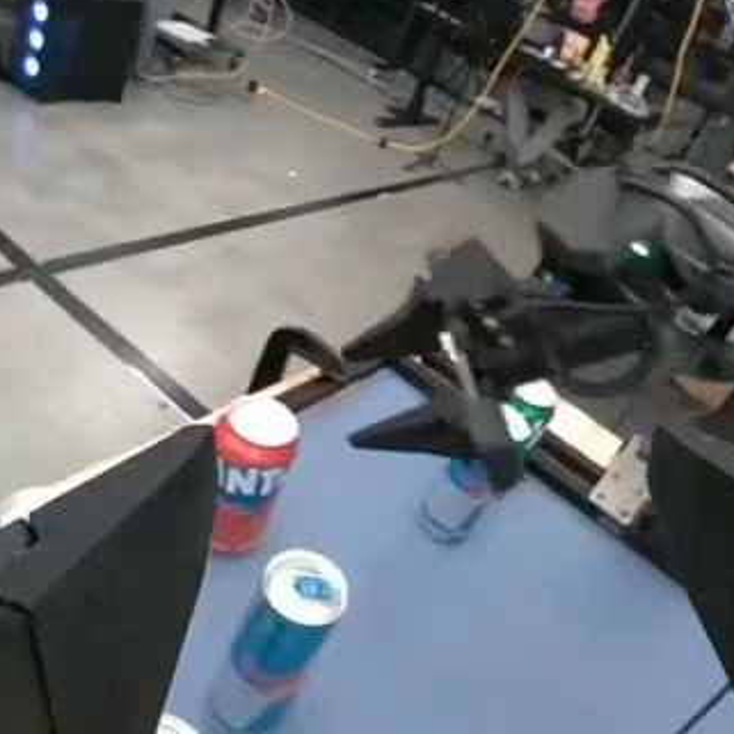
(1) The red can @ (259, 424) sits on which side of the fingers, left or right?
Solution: Left
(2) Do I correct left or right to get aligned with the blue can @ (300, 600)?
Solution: Left
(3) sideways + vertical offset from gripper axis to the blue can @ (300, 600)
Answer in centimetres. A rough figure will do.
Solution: Left by 5 cm / down by 24 cm
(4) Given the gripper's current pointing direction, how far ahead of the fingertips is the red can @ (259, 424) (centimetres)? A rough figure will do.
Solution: 38 cm
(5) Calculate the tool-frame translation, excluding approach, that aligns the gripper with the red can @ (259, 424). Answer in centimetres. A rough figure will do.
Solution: Left by 9 cm / down by 19 cm
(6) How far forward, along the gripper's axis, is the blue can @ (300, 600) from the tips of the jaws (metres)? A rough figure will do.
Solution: 0.25 m
